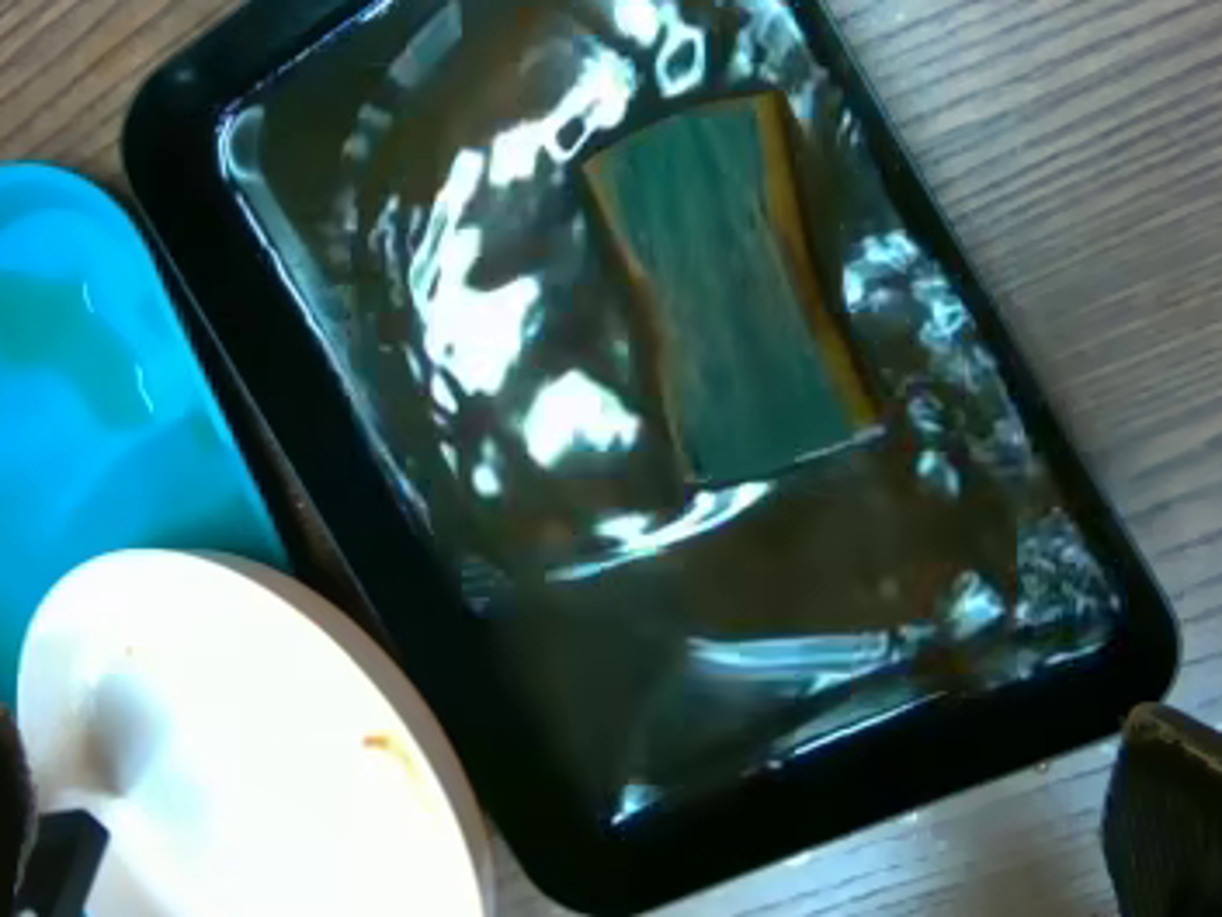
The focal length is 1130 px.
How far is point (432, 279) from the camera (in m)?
0.339
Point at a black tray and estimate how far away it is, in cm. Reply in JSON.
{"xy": [616, 870], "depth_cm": 34.9}
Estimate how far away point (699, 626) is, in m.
0.334
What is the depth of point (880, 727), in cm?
32.3
